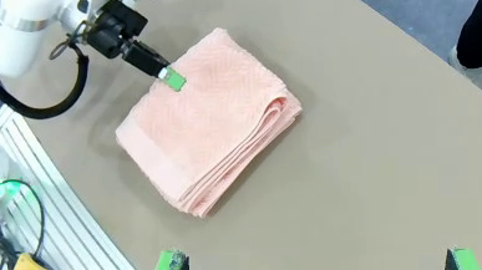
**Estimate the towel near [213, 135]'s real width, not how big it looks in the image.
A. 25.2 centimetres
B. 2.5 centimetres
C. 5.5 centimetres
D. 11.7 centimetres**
A

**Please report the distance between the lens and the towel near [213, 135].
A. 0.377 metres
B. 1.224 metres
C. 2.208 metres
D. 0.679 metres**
D

